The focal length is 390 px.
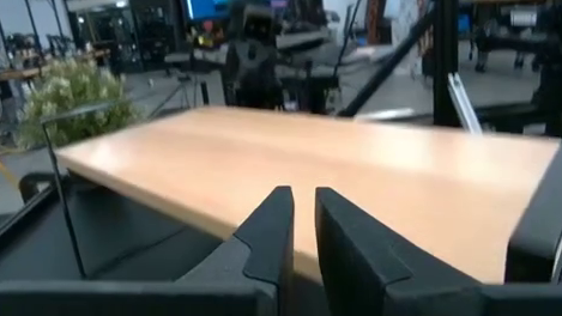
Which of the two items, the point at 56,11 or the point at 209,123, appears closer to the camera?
the point at 209,123

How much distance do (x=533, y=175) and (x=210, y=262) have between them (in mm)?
210

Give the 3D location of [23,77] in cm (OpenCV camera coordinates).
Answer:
(-243.3, -76.2, 349.7)

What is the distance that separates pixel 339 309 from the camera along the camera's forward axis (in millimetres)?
84

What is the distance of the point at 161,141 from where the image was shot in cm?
34.7

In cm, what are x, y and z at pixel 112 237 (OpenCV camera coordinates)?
(-21.8, 10.2, 49.4)

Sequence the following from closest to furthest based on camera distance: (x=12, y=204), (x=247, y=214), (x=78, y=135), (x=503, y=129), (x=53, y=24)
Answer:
1. (x=247, y=214)
2. (x=78, y=135)
3. (x=503, y=129)
4. (x=12, y=204)
5. (x=53, y=24)

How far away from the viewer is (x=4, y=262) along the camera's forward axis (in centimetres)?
45.3

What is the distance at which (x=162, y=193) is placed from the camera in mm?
241

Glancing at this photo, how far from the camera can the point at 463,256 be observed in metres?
0.155

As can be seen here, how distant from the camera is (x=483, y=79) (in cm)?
344.4

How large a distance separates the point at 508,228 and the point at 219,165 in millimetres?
178

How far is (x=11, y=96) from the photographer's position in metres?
3.461

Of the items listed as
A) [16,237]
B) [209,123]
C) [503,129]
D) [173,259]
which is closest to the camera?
[209,123]

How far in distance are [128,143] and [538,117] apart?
73.8cm

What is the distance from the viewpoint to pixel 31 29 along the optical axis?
402.5cm

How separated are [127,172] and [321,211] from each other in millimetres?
225

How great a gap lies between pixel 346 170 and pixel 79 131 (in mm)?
496

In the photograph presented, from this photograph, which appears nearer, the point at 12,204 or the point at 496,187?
the point at 496,187

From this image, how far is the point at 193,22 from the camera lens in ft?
4.093

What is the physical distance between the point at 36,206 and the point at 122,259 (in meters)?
0.232

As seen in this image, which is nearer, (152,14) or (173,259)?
(173,259)

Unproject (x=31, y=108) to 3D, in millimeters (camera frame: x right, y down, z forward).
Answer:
(-378, -75, 565)
